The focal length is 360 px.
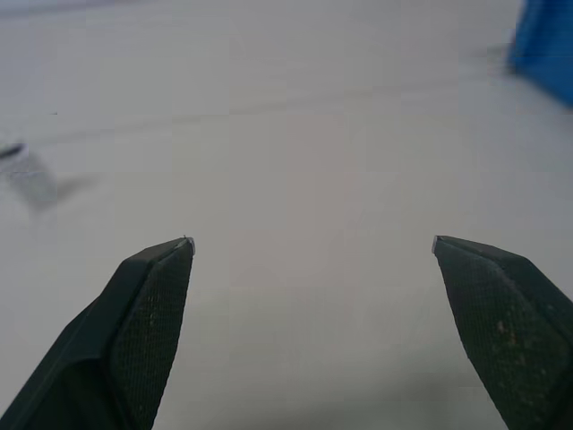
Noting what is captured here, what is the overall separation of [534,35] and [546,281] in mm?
295

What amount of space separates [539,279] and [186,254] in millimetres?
82

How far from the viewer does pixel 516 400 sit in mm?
67

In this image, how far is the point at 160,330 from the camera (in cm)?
7.5

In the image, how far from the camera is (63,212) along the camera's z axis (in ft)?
0.690

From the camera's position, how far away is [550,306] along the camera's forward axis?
0.063 meters

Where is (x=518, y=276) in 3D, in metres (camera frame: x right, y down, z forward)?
(0.046, 0.012, 0.070)

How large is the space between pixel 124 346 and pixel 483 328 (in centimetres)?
7.4

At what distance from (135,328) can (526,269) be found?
0.256 ft

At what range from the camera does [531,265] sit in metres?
0.073

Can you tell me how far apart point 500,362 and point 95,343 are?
0.254ft

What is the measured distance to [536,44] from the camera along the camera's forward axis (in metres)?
0.276

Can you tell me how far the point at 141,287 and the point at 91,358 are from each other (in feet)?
0.051

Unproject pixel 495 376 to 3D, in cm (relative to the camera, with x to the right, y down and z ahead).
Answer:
(4.4, 3.4, 7.3)

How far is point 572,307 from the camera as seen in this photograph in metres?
0.062

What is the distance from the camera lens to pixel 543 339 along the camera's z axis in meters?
0.061

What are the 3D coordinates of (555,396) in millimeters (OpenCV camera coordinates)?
(46, 31, 59)

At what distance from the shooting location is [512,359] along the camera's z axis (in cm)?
6.8
